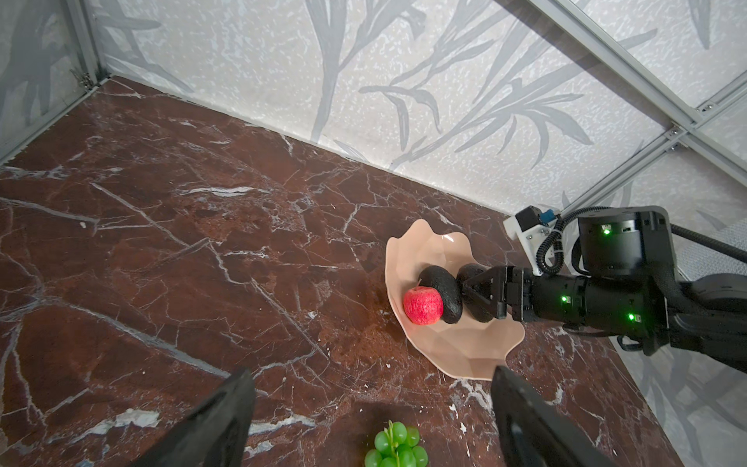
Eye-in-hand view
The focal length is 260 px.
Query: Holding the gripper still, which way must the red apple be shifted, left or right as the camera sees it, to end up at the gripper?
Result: left
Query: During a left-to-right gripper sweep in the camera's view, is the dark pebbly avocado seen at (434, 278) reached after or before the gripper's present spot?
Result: after
